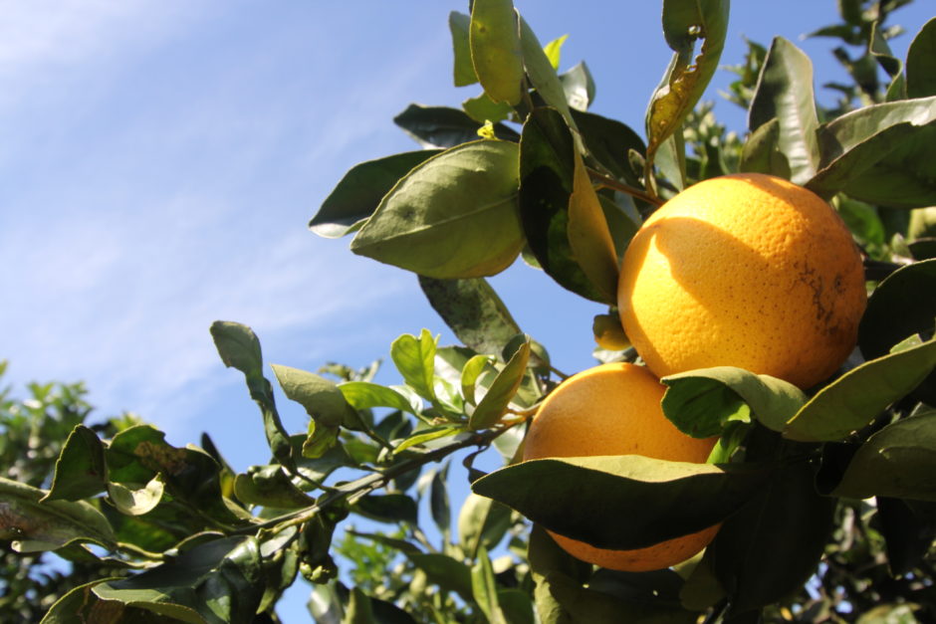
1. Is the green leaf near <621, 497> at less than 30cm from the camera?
no
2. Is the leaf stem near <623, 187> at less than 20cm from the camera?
no
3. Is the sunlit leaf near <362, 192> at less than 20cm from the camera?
no
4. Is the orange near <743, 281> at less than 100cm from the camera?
yes
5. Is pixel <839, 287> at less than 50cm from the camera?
yes
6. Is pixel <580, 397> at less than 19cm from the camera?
no
